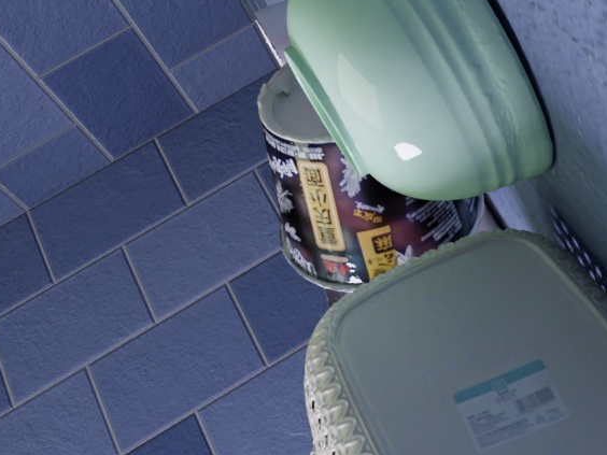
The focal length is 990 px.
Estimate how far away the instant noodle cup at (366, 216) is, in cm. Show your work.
Edges: (261, 88), (474, 231)
True size ~ 16.0 cm
Apparent size = sqrt((474 - 261)**2 + (231 - 88)**2) = 257 px
Depth = focal length * true size / apparent size = 990 * 16.0 / 257 = 61.6 cm
